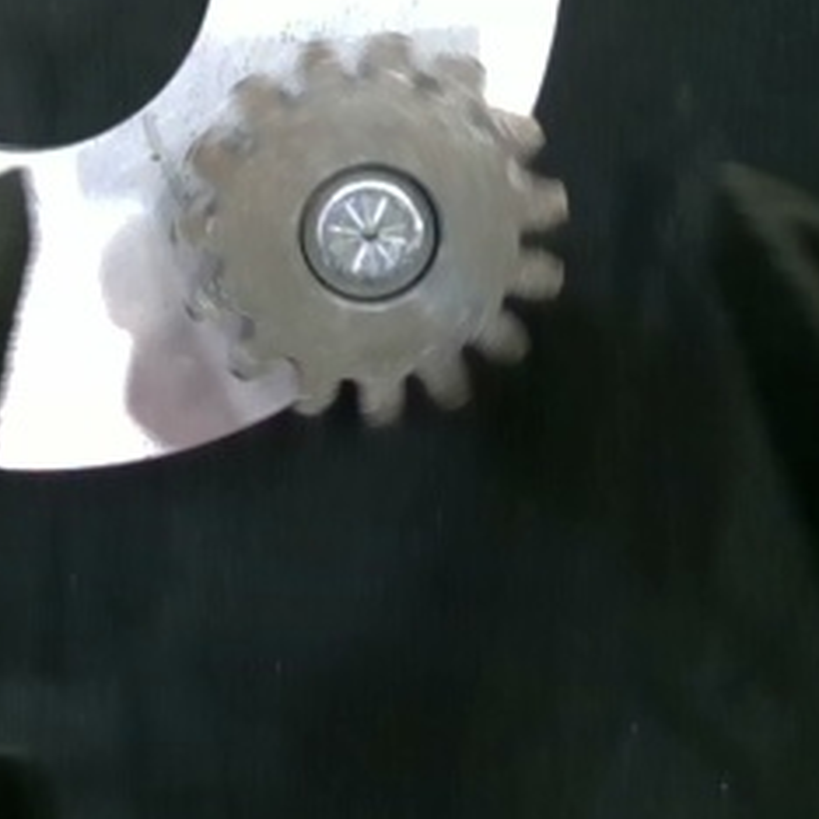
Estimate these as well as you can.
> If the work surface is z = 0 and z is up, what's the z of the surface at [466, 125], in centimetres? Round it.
approx. 3 cm
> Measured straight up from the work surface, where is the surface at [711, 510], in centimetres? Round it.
approx. 0 cm
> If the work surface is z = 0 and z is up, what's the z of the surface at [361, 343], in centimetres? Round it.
approx. 3 cm
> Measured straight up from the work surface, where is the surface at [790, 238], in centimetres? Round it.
approx. 4 cm
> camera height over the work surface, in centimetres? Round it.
approx. 15 cm
